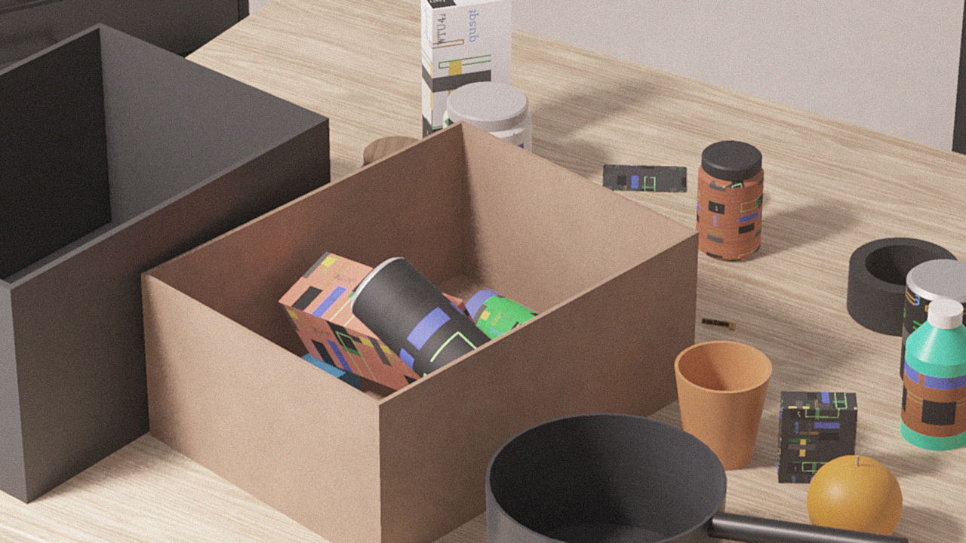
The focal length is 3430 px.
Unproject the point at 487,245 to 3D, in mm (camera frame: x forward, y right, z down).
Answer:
(3293, 5, -25)

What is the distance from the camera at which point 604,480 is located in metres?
2.953

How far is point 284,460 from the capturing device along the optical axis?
2.961 metres

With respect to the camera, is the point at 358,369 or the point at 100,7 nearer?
the point at 358,369

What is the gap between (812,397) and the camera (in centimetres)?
301.0

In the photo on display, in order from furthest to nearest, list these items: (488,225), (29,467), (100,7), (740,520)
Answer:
(100,7), (488,225), (29,467), (740,520)

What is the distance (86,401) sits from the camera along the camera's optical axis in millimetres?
3020

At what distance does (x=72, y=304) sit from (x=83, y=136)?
1.377 ft

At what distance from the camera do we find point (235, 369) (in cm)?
296.3

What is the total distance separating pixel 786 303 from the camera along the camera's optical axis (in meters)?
3.298

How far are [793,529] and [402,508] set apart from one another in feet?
1.156

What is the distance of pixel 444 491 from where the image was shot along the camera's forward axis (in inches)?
115.84

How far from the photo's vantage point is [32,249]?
3345 mm

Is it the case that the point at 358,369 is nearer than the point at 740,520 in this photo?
No

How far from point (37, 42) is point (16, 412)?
1.111 meters

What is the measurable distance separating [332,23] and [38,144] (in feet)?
1.939

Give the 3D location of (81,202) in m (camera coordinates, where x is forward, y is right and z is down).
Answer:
(3.378, -0.396, -0.068)
